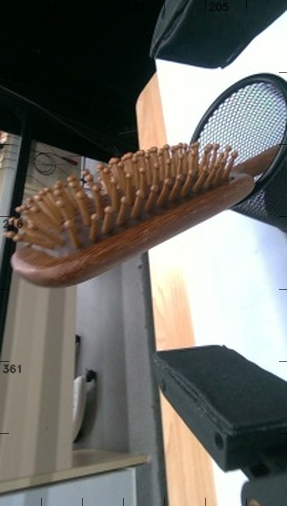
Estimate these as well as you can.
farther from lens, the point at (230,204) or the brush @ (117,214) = the point at (230,204)
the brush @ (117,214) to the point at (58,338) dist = 50.6 inches
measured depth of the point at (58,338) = 51.6 inches
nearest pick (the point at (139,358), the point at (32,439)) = the point at (32,439)
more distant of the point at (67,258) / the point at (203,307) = the point at (203,307)
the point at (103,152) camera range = 57.5 inches
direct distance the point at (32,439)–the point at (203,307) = 43.2 inches
